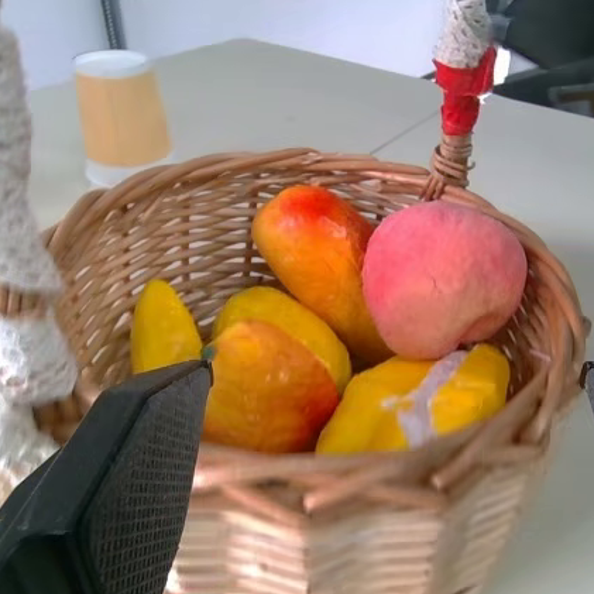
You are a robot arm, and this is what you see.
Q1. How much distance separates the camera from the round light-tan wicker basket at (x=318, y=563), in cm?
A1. Around 14 cm.

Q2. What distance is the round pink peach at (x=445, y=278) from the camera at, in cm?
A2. Around 20 cm.

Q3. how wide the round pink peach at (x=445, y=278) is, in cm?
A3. Around 6 cm.

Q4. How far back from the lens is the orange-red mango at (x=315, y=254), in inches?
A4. Around 10 in.

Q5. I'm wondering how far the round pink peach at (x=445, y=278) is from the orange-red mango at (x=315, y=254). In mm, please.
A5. Around 68 mm.

